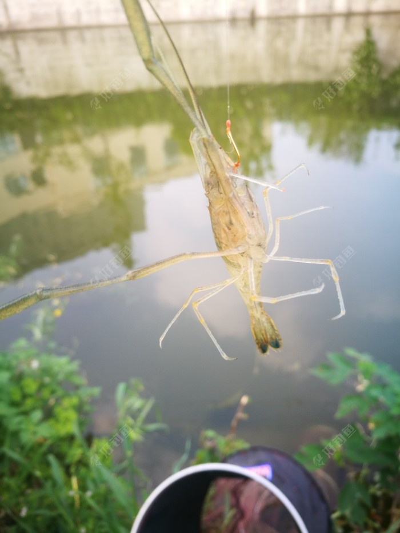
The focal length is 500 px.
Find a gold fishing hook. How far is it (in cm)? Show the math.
Pixel: (232, 143)
Opposite edges: (227, 120), (238, 165)
Apparent span = √((238 - 227)² + (165 - 120)²) = 46 px
Physical span ≈ 1.3 cm
Distance = focal length · physical span / apparent span = 500 · 1.3 / 46 = 14.1 cm
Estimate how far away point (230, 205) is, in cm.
14.2
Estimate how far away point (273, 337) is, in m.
0.169
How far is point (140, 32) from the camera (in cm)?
10.3
